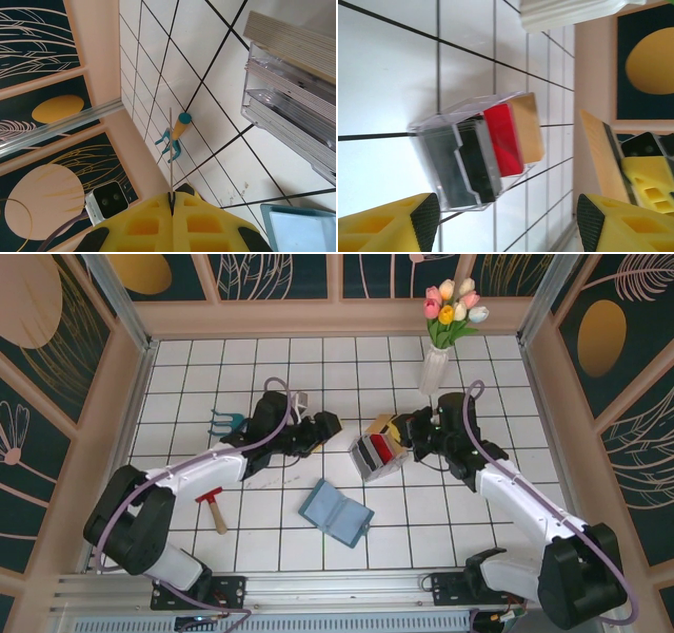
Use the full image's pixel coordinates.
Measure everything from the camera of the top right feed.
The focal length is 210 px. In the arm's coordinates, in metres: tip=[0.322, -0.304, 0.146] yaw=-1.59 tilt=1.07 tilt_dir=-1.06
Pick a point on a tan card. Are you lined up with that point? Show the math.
Tan card: pixel (527, 129)
Going straight down, the gripper lands at: (366, 169)
Offset right in the image ≈ 0.141 m
Offset up in the image ≈ 0.032 m
Image right, in the arm's axes = (cos(yaw), sin(yaw)) = (cos(-1.59), sin(-1.59)) = (-0.019, -1.000)
Image up, in the arm's axes = (-sin(yaw), cos(yaw)) = (1.000, -0.019)
Move = offset right × image right + offset up × image up = 0.141 × (-0.019, -1.000) + 0.032 × (1.000, -0.019) = (0.029, -0.142) m
Goal = tip + move = (0.322, -0.304) + (0.029, -0.142) = (0.351, -0.446) m
Length of the move = √(0.029² + (-0.142)²) = 0.145 m
Lined up (within 0.02 m)? 0.145 ≥ 0.02, so no
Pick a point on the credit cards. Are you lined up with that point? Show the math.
Credit cards: pixel (504, 138)
Going straight down, the gripper lands at: (366, 169)
Offset right in the image ≈ 0.114 m
Offset up in the image ≈ 0.021 m
Image right, in the arm's axes = (cos(yaw), sin(yaw)) = (cos(-1.59), sin(-1.59)) = (-0.019, -1.000)
Image up, in the arm's axes = (-sin(yaw), cos(yaw)) = (1.000, -0.019)
Move = offset right × image right + offset up × image up = 0.114 × (-0.019, -1.000) + 0.021 × (1.000, -0.019) = (0.019, -0.114) m
Goal = tip + move = (0.322, -0.304) + (0.019, -0.114) = (0.341, -0.418) m
Length of the move = √(0.019² + (-0.114)²) = 0.116 m
Lined up (within 0.02 m)? 0.116 ≥ 0.02, so no
